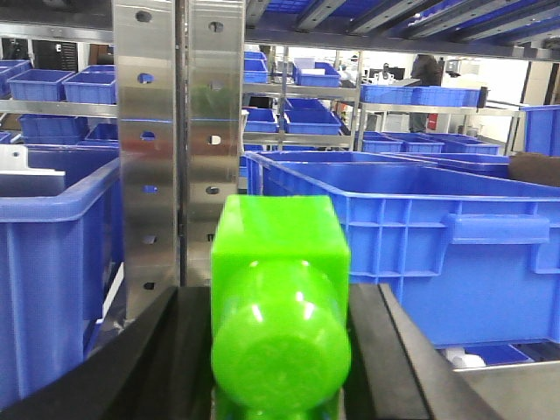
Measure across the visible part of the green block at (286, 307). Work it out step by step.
True size ≈ 2.8 cm
Endpoints: (211, 307), (347, 307)
Apparent size = 347 - 211 = 136 px
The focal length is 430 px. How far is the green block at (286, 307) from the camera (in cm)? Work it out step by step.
Distance from the camera = focal length · true size / apparent size = 430 · 2.8 / 136 = 8.9 cm
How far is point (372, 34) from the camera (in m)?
1.178
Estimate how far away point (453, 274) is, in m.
0.435
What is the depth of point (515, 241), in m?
0.423
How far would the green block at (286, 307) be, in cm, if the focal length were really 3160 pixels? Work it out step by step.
Distance from the camera = focal length · true size / apparent size = 3160 · 2.8 / 136 = 65.1 cm
